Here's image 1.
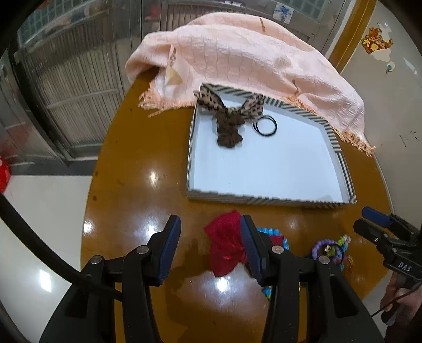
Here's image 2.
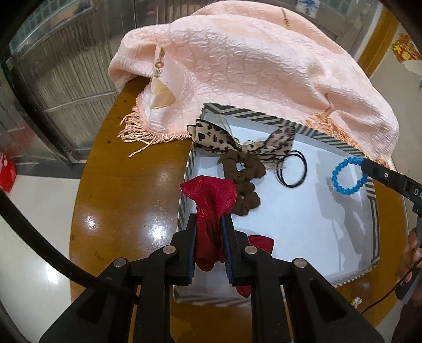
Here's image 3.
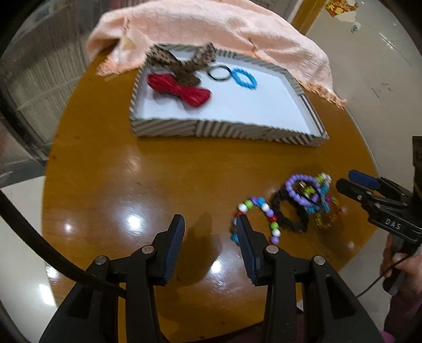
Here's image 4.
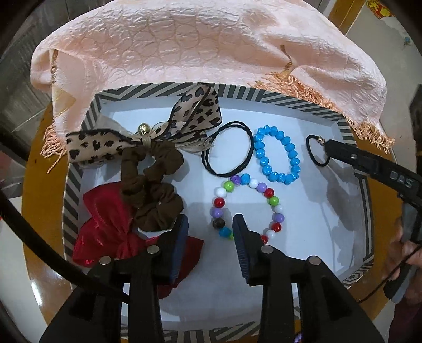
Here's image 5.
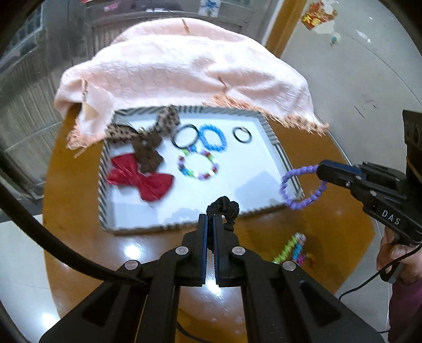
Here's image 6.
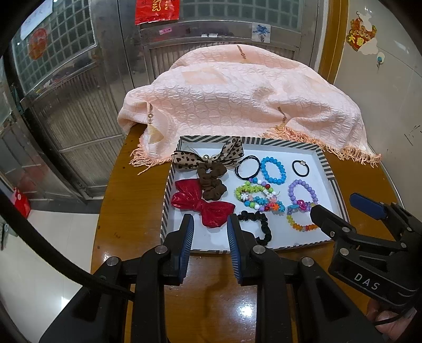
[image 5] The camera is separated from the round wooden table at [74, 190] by 20.6 centimeters.
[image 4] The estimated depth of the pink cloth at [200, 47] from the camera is 17.0 centimeters.
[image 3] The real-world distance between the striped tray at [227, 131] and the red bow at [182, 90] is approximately 9.5 centimeters.
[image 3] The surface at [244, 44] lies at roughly 33.3 centimeters from the camera.
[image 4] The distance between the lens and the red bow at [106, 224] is 10.4 centimeters.
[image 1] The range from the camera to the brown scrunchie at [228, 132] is 25.6 centimeters.
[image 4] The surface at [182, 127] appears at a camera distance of 13.0 centimeters.
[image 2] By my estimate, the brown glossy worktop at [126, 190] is 18.1 centimeters from the camera.
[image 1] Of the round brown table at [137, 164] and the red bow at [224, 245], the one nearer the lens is the red bow.
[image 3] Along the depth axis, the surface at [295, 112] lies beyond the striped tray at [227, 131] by 9.4 centimeters.
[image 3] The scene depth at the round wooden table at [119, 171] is 17.2 centimeters.
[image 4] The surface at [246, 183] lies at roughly 14.9 centimeters from the camera.
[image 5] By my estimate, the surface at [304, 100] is 41.5 centimeters from the camera.
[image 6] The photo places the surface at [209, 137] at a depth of 33.1 centimeters.
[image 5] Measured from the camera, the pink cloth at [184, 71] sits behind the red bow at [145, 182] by 7.9 centimeters.
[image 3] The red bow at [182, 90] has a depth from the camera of 21.4 centimeters.
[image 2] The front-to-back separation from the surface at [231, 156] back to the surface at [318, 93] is 6.6 centimeters.
